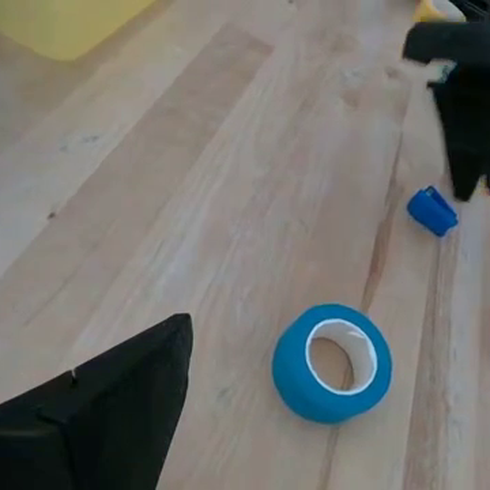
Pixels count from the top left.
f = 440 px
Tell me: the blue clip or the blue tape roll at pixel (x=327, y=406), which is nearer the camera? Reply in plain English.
Comparing how far the blue clip and the blue tape roll at pixel (x=327, y=406) are from the camera, the nearer is the blue tape roll.

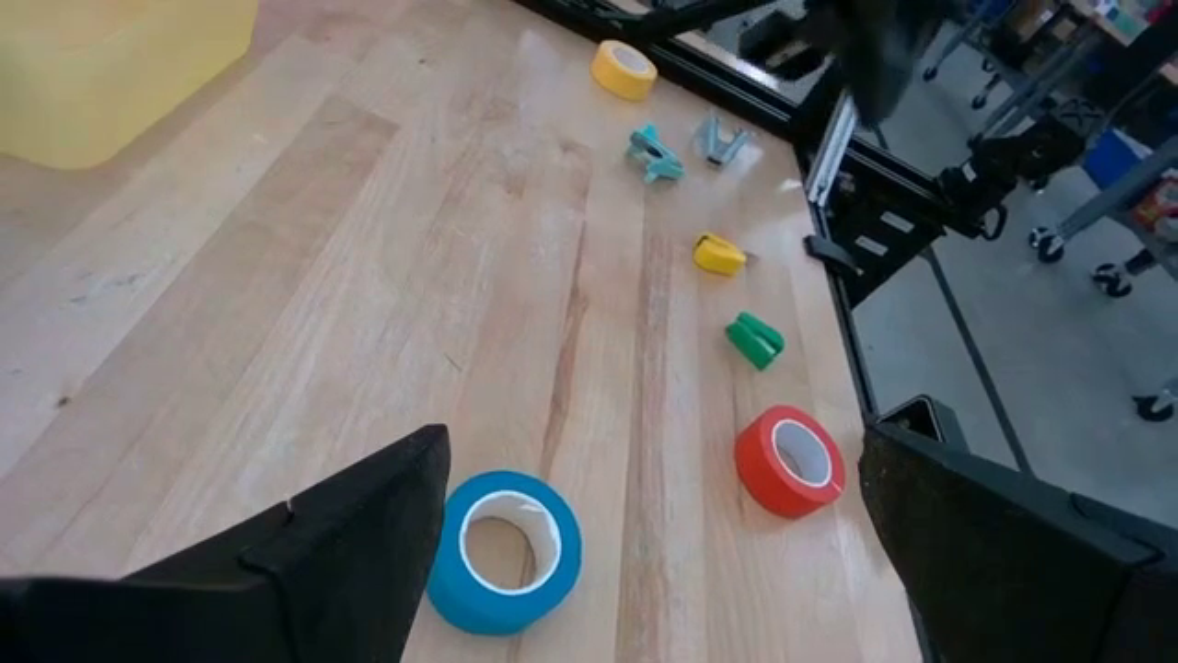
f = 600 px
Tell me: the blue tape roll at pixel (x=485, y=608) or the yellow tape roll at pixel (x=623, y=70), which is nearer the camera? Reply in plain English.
Comparing how far the blue tape roll at pixel (x=485, y=608) and the yellow tape roll at pixel (x=623, y=70) are from the camera, the nearer is the blue tape roll.

